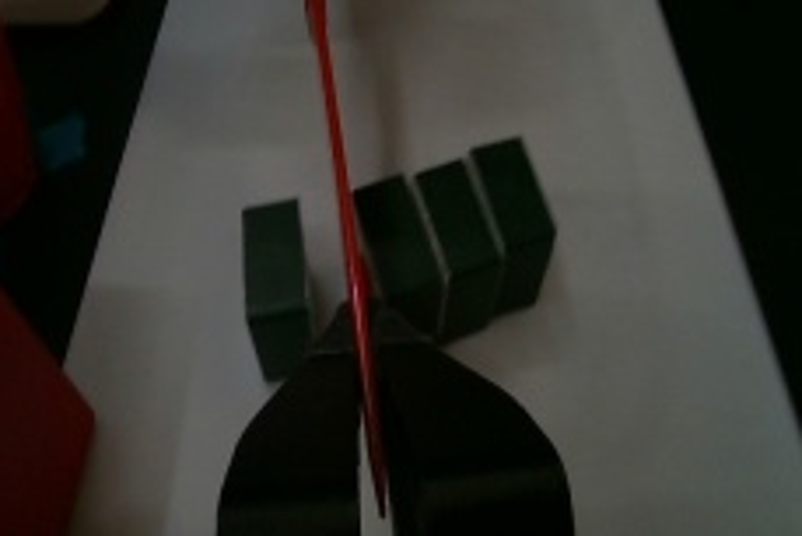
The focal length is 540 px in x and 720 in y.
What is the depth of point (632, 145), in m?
0.226
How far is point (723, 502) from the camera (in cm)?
16.4
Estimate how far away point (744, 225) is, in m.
0.207
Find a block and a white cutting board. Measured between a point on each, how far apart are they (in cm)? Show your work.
Block: at (278, 292), depth ≈ 16.5 cm
White cutting board: at (646, 355), depth ≈ 18.6 cm
Gap across the image ≈ 12.6 cm
Depth gap = 18.6 − 16.5 = 2.1 cm
Straight-line distance = √(gap across the image² + depth gap²) = √(12.6² + 2.1²) = 12.8 cm
